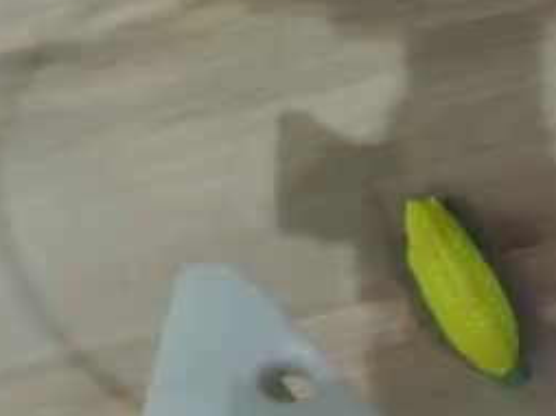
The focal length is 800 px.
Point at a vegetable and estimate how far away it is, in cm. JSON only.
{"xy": [465, 283], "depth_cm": 34.6}
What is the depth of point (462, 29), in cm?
37.1
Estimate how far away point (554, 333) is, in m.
0.372
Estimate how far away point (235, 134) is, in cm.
36.7
